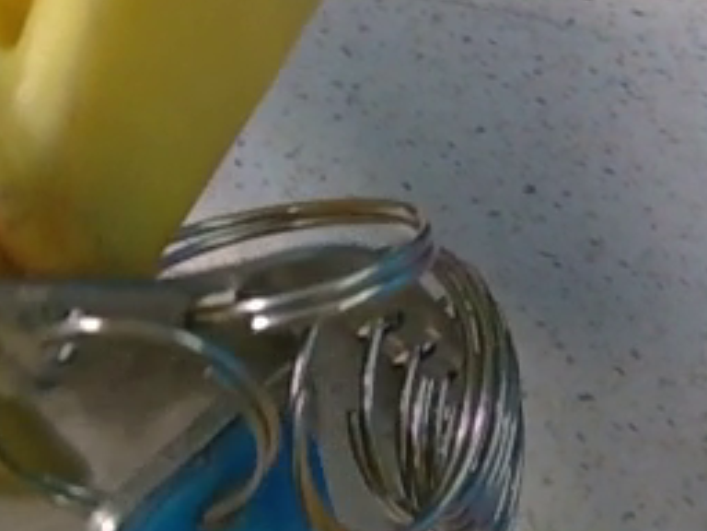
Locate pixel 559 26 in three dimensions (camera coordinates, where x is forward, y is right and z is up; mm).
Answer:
(392, 75, 87)

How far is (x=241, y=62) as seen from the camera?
7.0cm

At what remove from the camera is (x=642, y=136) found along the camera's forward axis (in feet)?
1.20

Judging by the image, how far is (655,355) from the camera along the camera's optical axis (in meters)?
0.32

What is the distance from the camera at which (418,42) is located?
38.0cm

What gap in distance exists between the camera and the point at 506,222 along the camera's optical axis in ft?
1.12

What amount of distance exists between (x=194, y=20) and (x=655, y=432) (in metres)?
0.27

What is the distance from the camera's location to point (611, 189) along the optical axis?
35.3 centimetres

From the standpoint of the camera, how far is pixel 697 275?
338mm

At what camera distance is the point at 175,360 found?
76 mm

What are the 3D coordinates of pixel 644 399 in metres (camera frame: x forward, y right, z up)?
(0.314, 0.083, -0.038)

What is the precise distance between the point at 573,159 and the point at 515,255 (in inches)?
1.78

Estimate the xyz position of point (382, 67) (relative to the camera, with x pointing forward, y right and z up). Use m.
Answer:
(0.373, 0.010, 0.069)

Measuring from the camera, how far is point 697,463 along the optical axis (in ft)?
1.00
